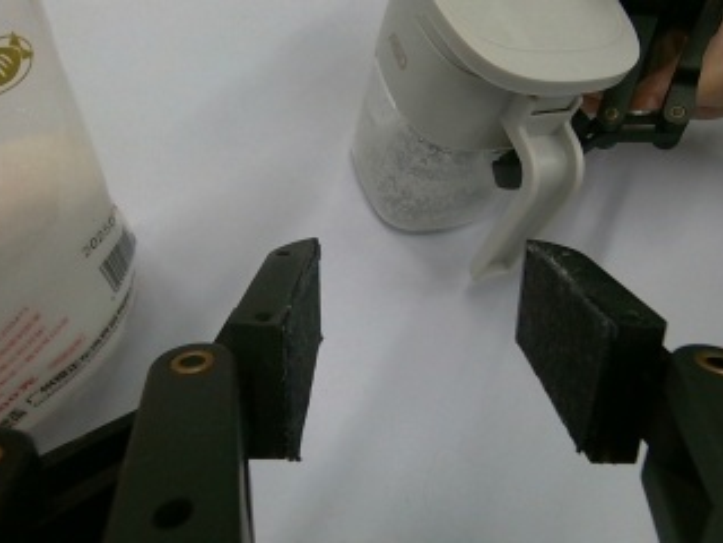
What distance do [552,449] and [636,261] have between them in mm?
122

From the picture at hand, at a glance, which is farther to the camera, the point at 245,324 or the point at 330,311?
the point at 330,311

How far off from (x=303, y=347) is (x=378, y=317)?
0.135m

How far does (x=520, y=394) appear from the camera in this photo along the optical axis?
223mm

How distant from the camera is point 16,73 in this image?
0.364ft

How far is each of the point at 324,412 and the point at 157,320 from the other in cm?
8.0

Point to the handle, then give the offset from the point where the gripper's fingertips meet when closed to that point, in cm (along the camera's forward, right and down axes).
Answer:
(525,188), offset (6.6, 4.7, -3.2)

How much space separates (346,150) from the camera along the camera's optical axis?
0.265m

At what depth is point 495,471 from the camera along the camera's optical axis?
20.6 centimetres

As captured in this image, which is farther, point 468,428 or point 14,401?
point 468,428

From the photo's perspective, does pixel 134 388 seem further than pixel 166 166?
No

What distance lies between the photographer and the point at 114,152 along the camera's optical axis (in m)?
0.239

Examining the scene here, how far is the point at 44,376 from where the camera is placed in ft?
0.530

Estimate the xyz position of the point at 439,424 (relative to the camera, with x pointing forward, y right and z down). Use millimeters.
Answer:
(210, 34, 66)

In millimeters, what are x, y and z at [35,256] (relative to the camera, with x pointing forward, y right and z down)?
(132, -87, -4)

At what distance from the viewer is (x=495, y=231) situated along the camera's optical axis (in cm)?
20.0

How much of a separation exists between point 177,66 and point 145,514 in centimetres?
27.0

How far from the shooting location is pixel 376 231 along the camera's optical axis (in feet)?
0.808
